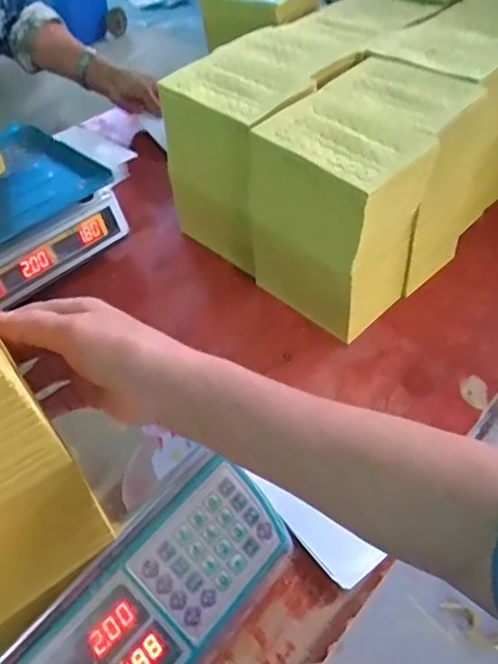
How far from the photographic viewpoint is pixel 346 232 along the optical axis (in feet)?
1.787

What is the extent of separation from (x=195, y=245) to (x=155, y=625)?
51.9cm

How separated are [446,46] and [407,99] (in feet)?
0.403

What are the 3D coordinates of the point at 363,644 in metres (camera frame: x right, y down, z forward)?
(0.250, 0.683, 1.134)

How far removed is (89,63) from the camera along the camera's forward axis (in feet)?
3.103

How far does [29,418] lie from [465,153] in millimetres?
564

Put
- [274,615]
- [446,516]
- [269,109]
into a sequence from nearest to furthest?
[446,516] → [274,615] → [269,109]

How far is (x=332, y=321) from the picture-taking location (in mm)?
662

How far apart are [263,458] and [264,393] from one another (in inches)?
1.67

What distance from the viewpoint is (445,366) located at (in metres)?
0.627

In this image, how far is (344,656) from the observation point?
1.146 m

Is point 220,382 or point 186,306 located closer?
point 220,382

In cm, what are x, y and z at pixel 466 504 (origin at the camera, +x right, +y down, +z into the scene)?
(13.0, 10.3, 31.1)

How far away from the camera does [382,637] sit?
3.679 feet

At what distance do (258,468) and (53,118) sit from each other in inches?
94.86

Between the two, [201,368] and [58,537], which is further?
[58,537]

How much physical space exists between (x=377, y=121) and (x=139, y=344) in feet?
1.258

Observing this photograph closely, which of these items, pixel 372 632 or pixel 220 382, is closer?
pixel 220 382

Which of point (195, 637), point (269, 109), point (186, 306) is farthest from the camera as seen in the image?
point (186, 306)

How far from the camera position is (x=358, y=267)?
565 millimetres

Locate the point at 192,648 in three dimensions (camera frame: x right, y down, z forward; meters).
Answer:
(-0.045, 0.251, 0.413)

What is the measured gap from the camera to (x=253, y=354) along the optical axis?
2.146ft

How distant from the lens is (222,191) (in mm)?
652
